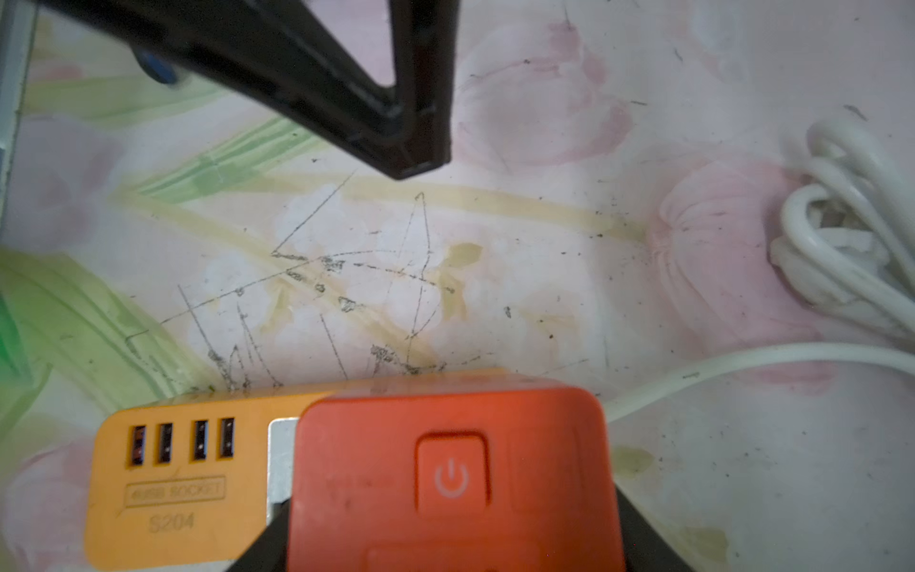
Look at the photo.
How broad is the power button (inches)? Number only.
0.5
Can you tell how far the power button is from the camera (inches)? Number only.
2.1
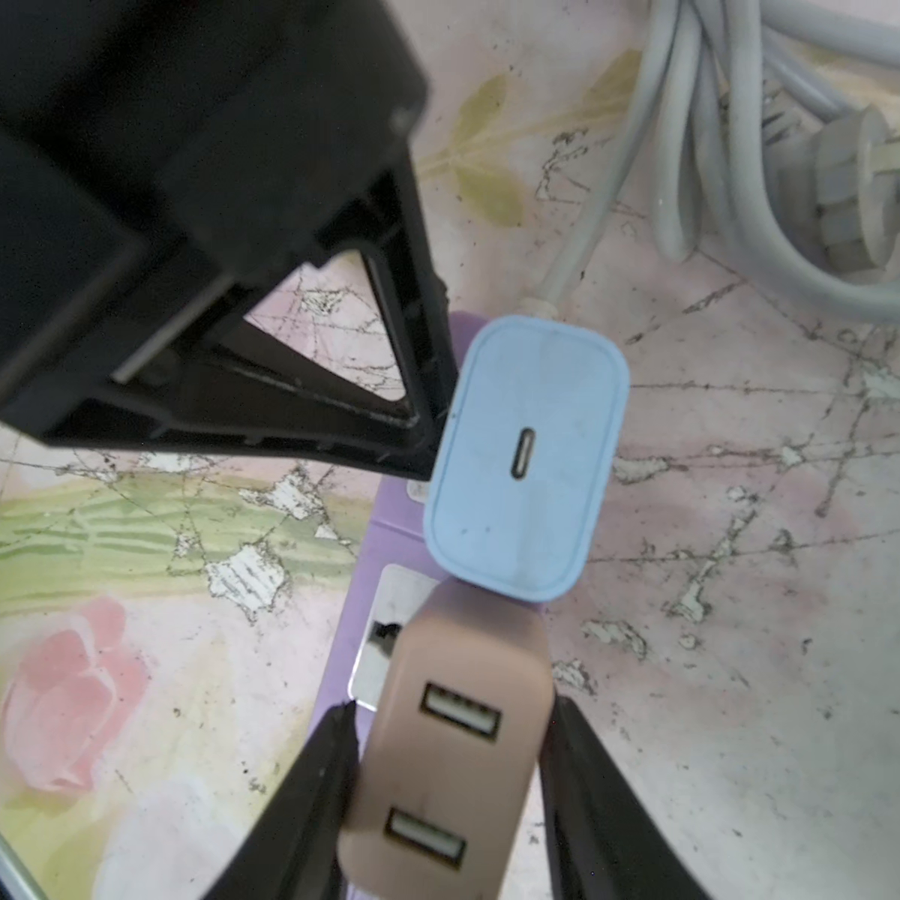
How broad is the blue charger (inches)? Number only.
1.1
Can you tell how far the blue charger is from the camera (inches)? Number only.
3.2
